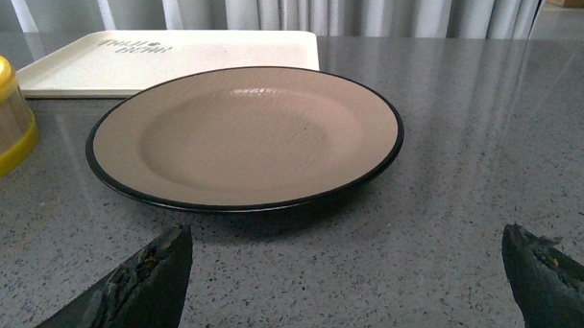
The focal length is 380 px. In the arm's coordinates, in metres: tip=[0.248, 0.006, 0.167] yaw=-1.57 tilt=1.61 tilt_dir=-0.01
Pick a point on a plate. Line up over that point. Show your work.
Plate: at (256, 137)
Spot straight below the gripper: below the image
Error right in the image ~ -0.052 m
Error up in the image ~ 0.210 m
Image right, in the arm's axes = (cos(yaw), sin(yaw)) = (cos(-1.57), sin(-1.57)) = (0.001, -1.000)
Image up, in the arm's axes = (-sin(yaw), cos(yaw)) = (1.000, 0.001)
Move = error right * image right + error up * image up = -0.052 * (0.001, -1.000) + 0.210 * (1.000, 0.001) = (0.210, 0.052) m
Goal = tip + move = (0.248, 0.006) + (0.210, 0.052) = (0.458, 0.058) m
Distance to move = sqrt(0.210**2 + 0.052**2) = 0.216 m
Lined up before moving (within 0.02 m)? 0.216 >= 0.02, so no
